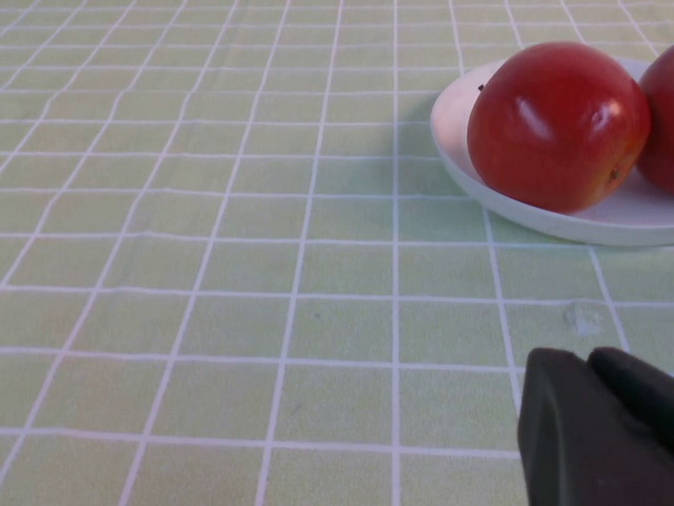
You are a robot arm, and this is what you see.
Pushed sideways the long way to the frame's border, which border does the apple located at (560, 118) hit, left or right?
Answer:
Left.
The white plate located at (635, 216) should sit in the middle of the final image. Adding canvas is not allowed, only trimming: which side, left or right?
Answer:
Left.
